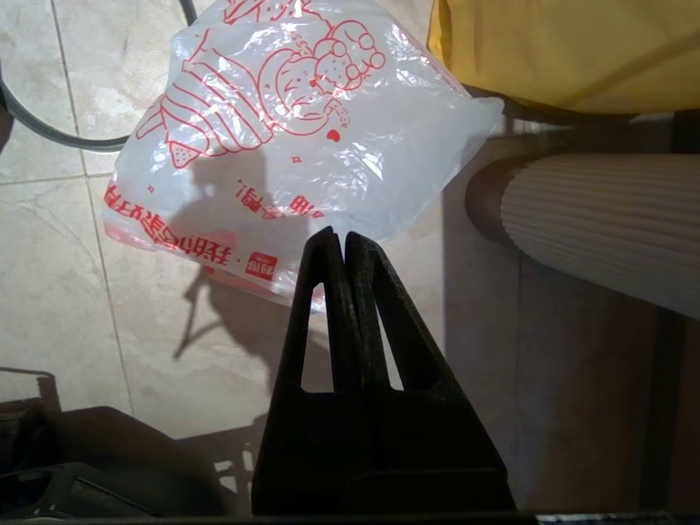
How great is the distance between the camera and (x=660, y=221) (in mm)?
419

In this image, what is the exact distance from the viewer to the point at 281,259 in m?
0.589

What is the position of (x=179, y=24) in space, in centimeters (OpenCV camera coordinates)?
(-20.7, -28.9, 55.2)

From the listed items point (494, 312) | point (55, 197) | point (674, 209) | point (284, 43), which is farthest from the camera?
point (494, 312)

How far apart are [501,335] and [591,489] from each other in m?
0.387

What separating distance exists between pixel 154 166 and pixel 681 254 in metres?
0.505

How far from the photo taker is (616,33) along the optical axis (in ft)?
1.407

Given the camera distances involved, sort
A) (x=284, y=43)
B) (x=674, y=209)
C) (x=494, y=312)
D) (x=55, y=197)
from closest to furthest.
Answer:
1. (x=674, y=209)
2. (x=284, y=43)
3. (x=55, y=197)
4. (x=494, y=312)

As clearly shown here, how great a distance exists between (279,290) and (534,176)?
0.341 meters

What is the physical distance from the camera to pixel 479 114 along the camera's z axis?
1.926ft

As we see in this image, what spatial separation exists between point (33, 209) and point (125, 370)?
0.247 metres

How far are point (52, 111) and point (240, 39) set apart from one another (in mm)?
258

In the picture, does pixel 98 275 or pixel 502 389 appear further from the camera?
pixel 502 389

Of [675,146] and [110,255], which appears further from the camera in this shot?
[675,146]

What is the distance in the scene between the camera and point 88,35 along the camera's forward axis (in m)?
0.530

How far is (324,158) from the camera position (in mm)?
528

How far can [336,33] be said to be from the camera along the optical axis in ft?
1.665

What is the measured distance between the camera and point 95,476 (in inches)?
18.71

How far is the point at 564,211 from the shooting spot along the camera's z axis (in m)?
0.522

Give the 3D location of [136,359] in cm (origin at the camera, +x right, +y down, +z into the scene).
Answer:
(-30.0, 13.6, 63.5)

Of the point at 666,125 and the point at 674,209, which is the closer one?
the point at 674,209

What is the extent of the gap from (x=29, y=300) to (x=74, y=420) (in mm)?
183

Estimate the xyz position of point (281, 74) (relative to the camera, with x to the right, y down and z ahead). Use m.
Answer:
(-0.074, -0.204, 0.504)
